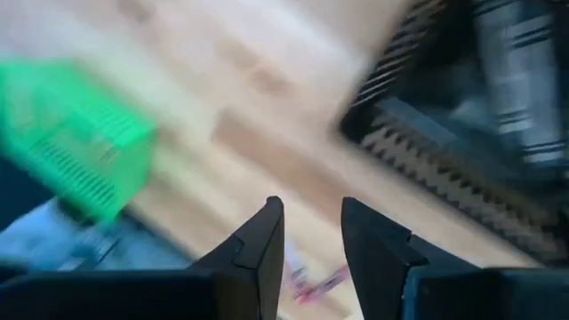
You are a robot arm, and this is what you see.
When the green tray seen at (70, 133) and pixel (203, 169) are compared by camera distance, the farther is the green tray seen at (70, 133).
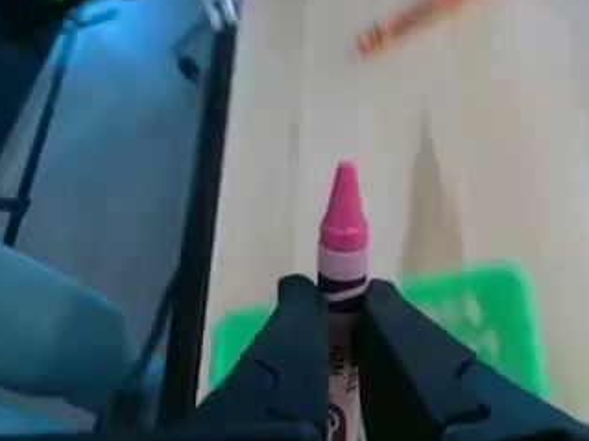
When the pink crayon seen at (338, 250) and pixel (255, 229) are compared by camera distance, the farther is pixel (255, 229).
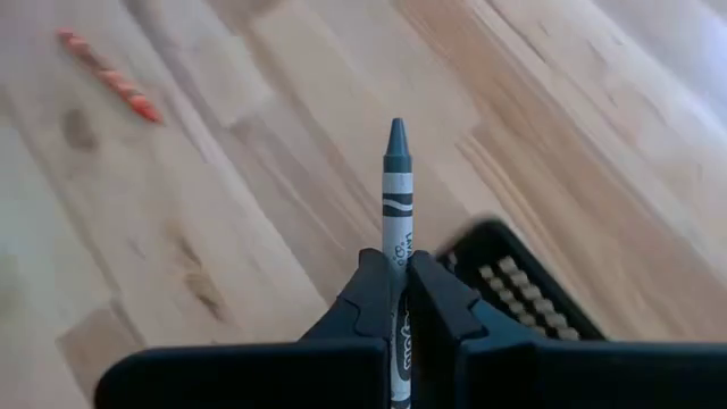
When pixel (586, 186) and the grey crayon seen at (394, 181) are compared by camera distance, the farther is pixel (586, 186).
